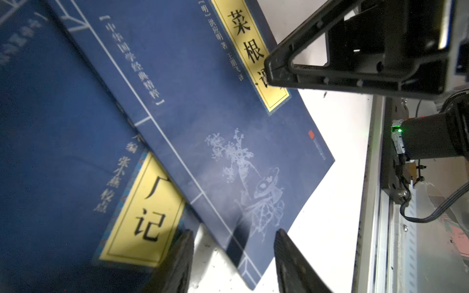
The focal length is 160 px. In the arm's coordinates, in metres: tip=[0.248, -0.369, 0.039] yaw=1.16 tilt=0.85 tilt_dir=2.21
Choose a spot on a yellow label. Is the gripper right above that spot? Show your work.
Yellow label: pixel (233, 11)
Where the gripper would land: (227, 232)
Gap right in the image ≈ -0.001 m
Gap up in the image ≈ 0.149 m
Image right, in the arm's axes = (cos(yaw), sin(yaw)) = (cos(1.16), sin(1.16)) = (0.399, 0.917)
Image up, in the arm's axes = (-sin(yaw), cos(yaw)) = (-0.917, 0.399)
Move = gap right × image right + gap up × image up = -0.001 × (0.399, 0.917) + 0.149 × (-0.917, 0.399) = (-0.137, 0.059) m
New position = tip + move = (0.248, -0.369) + (-0.137, 0.059) = (0.111, -0.310) m
Length of the move = √((-0.137)² + 0.059²) = 0.149 m
Lined up (within 0.02 m)? 0.149 ≥ 0.02, so no
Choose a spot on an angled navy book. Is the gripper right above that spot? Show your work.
Angled navy book: pixel (176, 56)
Where the gripper would land: (227, 232)
Gap right in the image ≈ -0.039 m
Gap up in the image ≈ 0.097 m
Image right, in the arm's axes = (cos(yaw), sin(yaw)) = (cos(1.16), sin(1.16)) = (0.399, 0.917)
Image up, in the arm's axes = (-sin(yaw), cos(yaw)) = (-0.917, 0.399)
Move = gap right × image right + gap up × image up = -0.039 × (0.399, 0.917) + 0.097 × (-0.917, 0.399) = (-0.105, 0.003) m
New position = tip + move = (0.248, -0.369) + (-0.105, 0.003) = (0.143, -0.366) m
Length of the move = √((-0.105)² + 0.003²) = 0.105 m
Lined up (within 0.02 m)? 0.105 ≥ 0.02, so no
